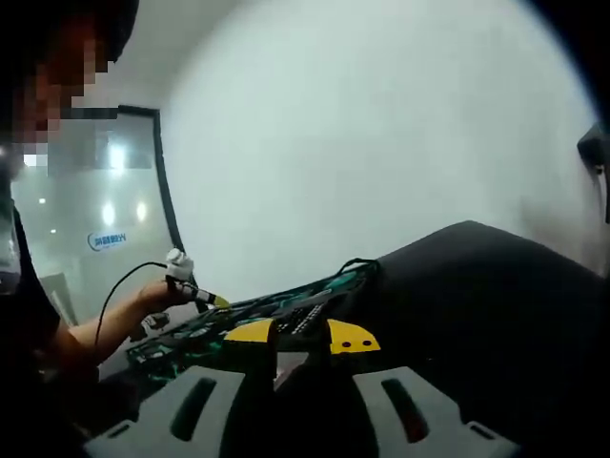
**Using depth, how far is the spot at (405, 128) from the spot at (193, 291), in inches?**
27.2 in

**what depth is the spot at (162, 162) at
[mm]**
1060 mm

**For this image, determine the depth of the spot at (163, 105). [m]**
1.074 m

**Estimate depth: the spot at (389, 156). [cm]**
48.9 cm

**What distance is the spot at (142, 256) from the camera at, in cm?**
82.4 cm

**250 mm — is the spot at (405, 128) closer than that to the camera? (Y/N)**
N

